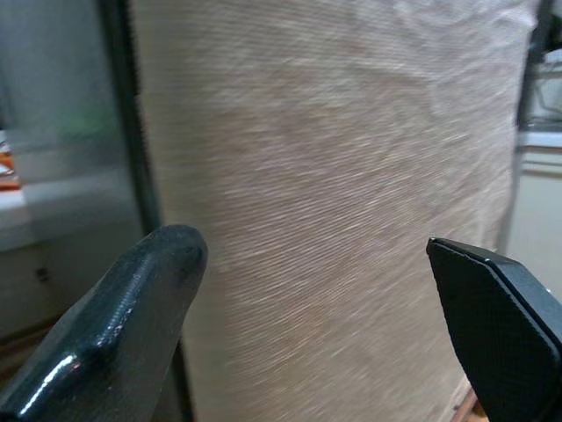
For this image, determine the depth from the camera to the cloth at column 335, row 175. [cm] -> In camera coordinates, the cloth at column 335, row 175 has a depth of 12.7 centimetres.
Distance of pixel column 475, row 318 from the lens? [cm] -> In camera coordinates, pixel column 475, row 318 has a depth of 7.8 centimetres.
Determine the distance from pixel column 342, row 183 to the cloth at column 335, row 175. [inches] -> The actual distance between pixel column 342, row 183 and the cloth at column 335, row 175 is close to 0.2 inches.
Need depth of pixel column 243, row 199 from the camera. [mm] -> Pixel column 243, row 199 sits 111 millimetres from the camera.
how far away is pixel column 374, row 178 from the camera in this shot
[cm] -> The z-distance from the camera to pixel column 374, row 178 is 14.4 centimetres.
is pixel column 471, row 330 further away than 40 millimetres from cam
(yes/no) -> Yes
